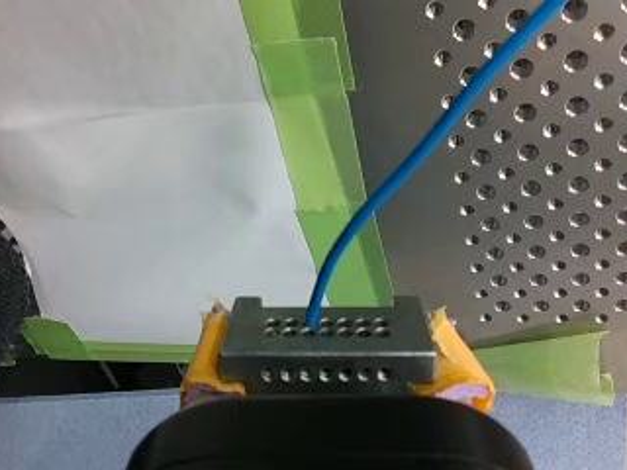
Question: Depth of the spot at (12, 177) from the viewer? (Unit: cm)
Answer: 40.1 cm

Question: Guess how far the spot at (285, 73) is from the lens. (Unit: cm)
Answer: 27.4 cm

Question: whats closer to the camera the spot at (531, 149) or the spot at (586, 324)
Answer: The spot at (531, 149)

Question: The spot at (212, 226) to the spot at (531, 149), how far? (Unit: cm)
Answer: 18.6 cm

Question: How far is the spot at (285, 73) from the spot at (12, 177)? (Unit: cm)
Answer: 23.1 cm

